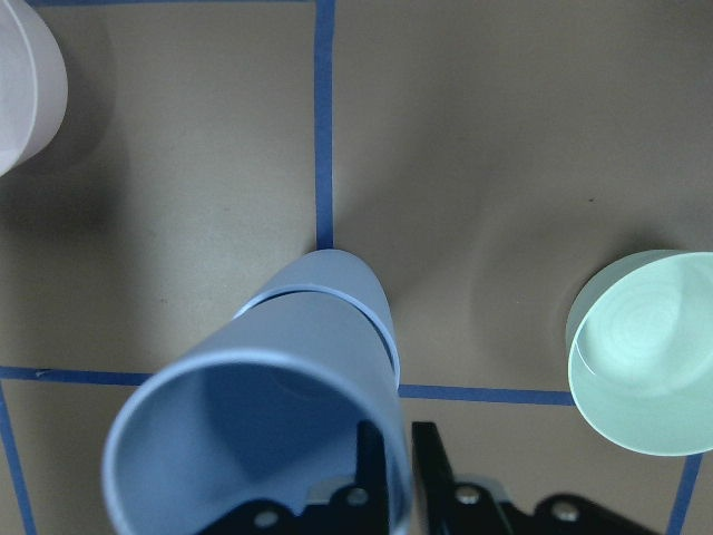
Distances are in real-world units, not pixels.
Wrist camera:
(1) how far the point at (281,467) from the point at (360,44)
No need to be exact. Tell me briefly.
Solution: About 213 mm apart.
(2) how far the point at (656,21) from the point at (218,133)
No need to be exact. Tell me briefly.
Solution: About 240 mm apart.
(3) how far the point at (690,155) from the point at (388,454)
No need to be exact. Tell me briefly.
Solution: About 248 mm apart.
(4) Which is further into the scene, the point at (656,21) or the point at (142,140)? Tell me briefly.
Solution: Farther: the point at (142,140)
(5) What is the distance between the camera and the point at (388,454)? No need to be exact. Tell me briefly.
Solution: Roughly 143 mm from the viewpoint.
